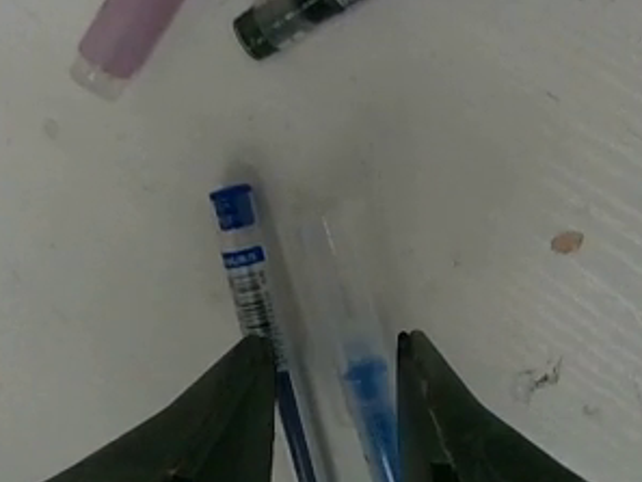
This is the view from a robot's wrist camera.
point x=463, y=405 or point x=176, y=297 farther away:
Point x=176, y=297
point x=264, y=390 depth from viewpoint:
13.2 centimeters
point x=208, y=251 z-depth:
17.3 centimeters
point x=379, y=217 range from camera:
16.0 centimeters
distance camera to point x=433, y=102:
15.2 centimeters
